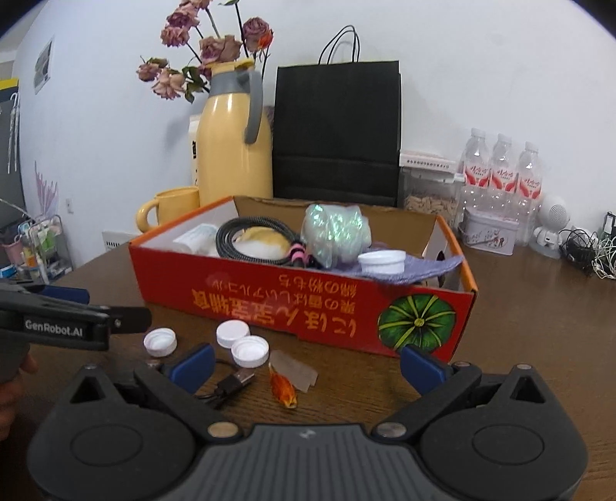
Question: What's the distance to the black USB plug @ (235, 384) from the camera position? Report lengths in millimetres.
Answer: 184 mm

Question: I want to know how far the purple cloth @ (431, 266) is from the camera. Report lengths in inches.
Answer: 8.2 in

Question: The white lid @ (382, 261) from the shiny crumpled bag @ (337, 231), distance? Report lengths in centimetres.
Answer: 4.8 cm

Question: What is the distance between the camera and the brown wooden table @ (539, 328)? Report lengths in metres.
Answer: 0.245 m

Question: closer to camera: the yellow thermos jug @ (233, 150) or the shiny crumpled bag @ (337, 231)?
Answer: the shiny crumpled bag

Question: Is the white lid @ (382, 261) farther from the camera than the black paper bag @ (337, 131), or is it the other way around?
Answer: the black paper bag

